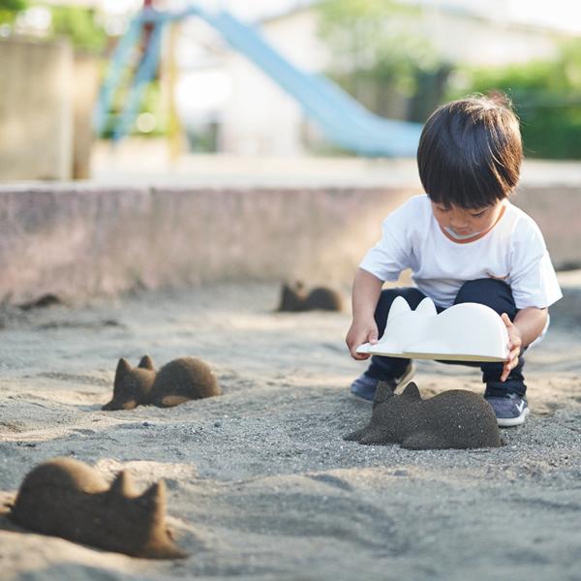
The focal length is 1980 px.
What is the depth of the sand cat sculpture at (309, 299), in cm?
843.7
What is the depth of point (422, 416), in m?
4.465
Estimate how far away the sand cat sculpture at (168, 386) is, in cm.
524.2
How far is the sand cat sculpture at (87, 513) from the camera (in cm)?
326.6
